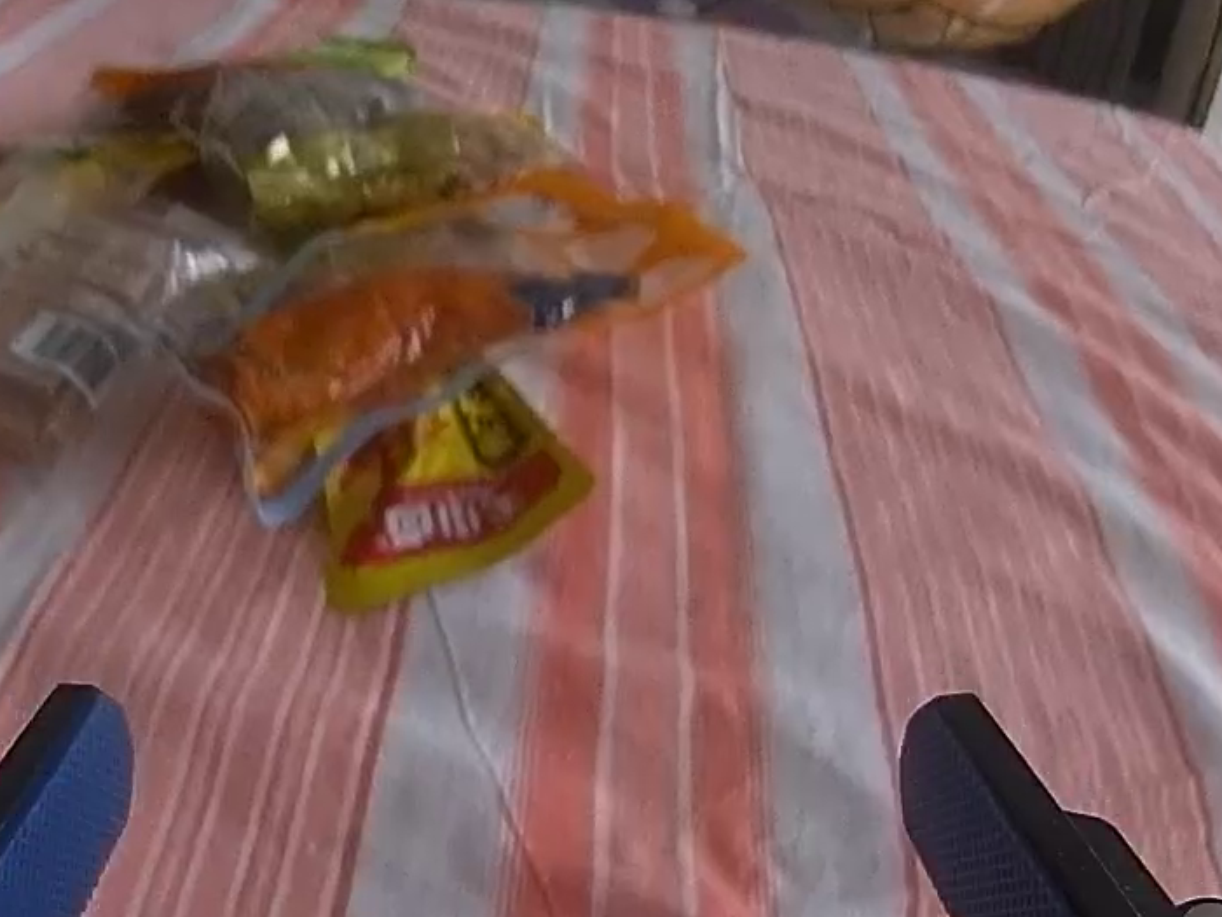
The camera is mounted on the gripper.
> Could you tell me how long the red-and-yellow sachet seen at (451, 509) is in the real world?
0.065 m
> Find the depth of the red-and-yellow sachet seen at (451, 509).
0.244 m
